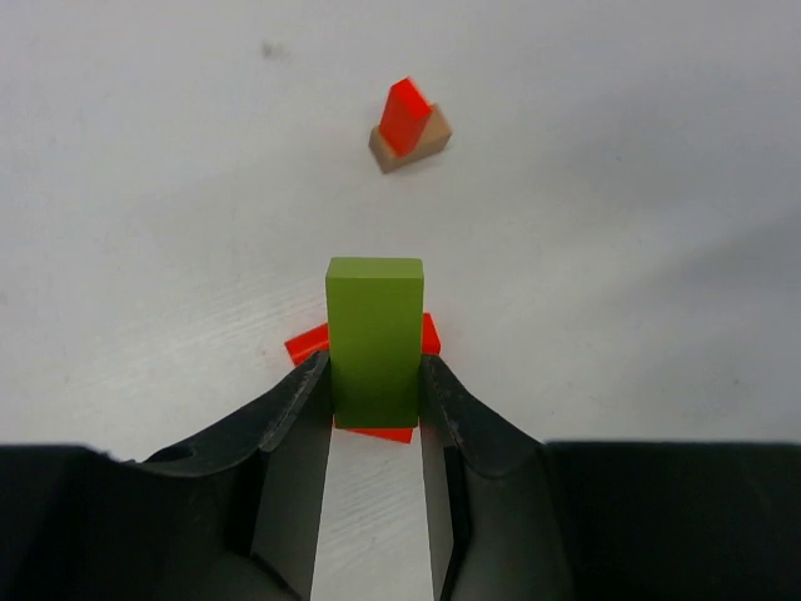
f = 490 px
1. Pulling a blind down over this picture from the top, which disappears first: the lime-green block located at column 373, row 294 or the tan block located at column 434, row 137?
The tan block
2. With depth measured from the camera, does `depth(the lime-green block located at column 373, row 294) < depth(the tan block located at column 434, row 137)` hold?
Yes
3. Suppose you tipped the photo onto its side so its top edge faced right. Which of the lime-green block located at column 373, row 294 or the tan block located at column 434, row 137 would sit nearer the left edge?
The lime-green block
